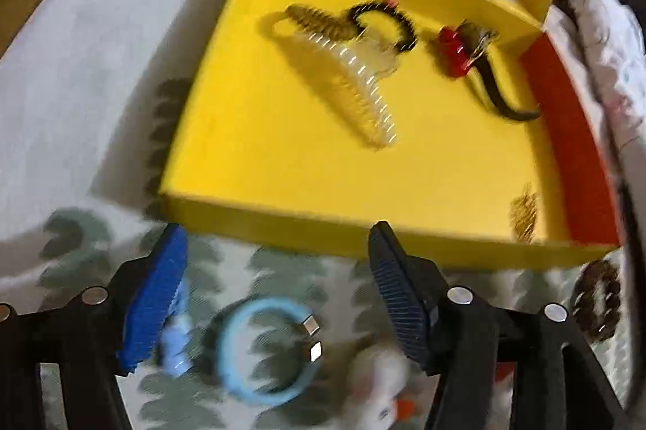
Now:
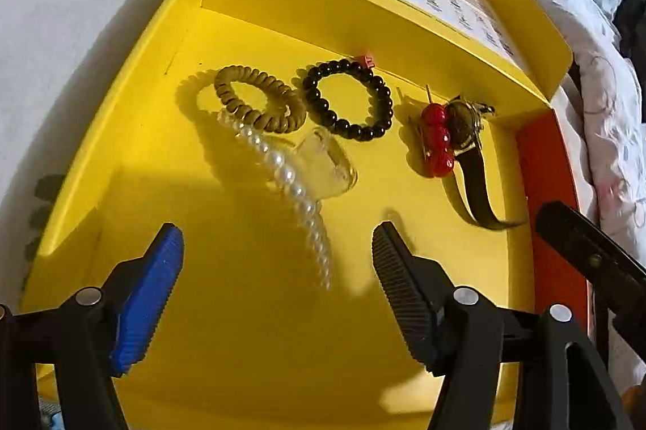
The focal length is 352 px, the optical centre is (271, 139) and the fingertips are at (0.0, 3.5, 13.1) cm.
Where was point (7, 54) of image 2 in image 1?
[107, 10]
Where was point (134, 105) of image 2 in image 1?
[230, 32]
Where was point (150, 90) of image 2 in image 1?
[238, 23]
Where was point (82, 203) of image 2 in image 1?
[209, 93]
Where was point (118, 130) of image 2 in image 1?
[225, 47]
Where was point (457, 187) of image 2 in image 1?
[474, 89]
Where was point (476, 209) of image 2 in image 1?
[493, 102]
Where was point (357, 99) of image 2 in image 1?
[388, 27]
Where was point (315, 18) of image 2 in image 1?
out of view
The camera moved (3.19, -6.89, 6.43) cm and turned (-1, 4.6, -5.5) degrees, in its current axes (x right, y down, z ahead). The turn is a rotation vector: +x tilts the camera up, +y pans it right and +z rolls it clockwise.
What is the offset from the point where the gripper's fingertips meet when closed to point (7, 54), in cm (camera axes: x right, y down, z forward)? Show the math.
In image 1: (107, 10)
Lens distortion: too large to triangulate
Estimated depth ≈ 17.6 cm
Right of the camera ≈ -17.2 cm
Down from the camera ≈ -5.5 cm
Offset = (right, down, depth) - fingertips = (-17.2, -5.5, 17.6) - (0.0, 3.5, 13.1) = (-17.2, -9.0, 4.5) cm
Between the fingers? no
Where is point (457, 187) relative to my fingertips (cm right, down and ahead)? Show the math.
In image 1: (474, 89)
Lens distortion: too large to triangulate
Estimated depth ≈ 23.1 cm
Right of the camera ≈ 13.6 cm
Down from the camera ≈ 3.6 cm
Offset = (right, down, depth) - fingertips = (13.6, 3.6, 23.1) - (0.0, 3.5, 13.1) = (13.6, 0.1, 10.0) cm
Between the fingers? no
